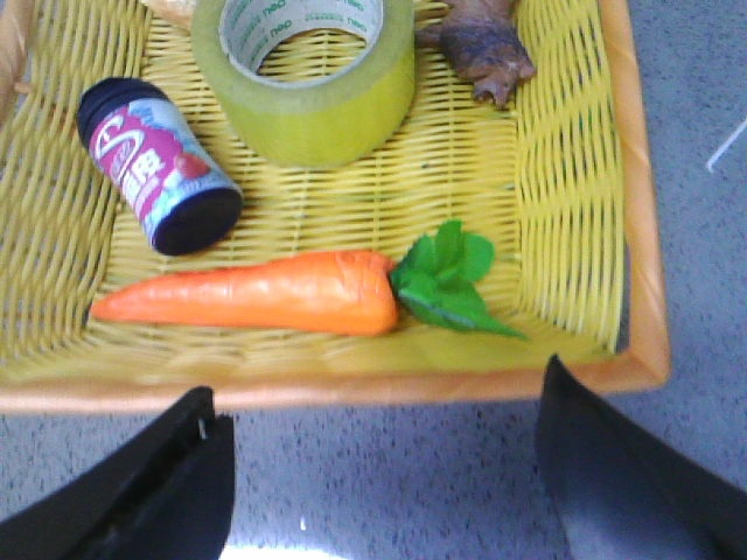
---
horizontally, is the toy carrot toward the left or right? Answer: Left
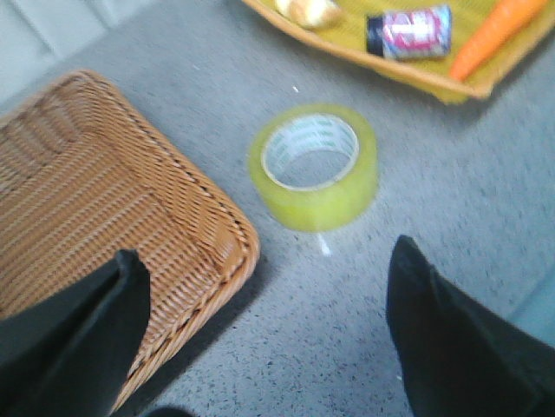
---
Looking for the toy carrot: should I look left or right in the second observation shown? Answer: Right
